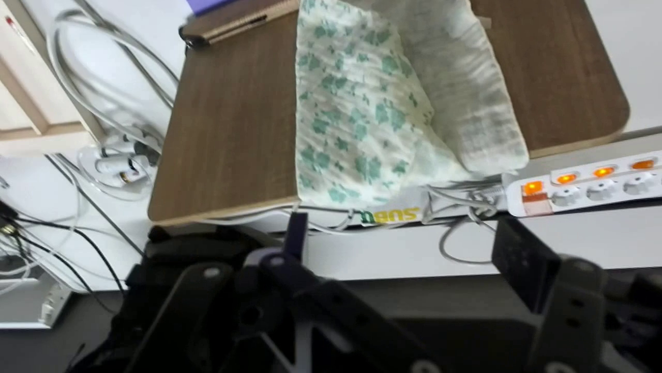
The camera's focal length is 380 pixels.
the spot at (266, 89) or the spot at (490, 81) in front: the spot at (490, 81)
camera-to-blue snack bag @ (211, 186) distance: not in view
farther of the spot at (30, 264) and the spot at (354, 221): the spot at (30, 264)
pixel of the cloth: (361, 114)
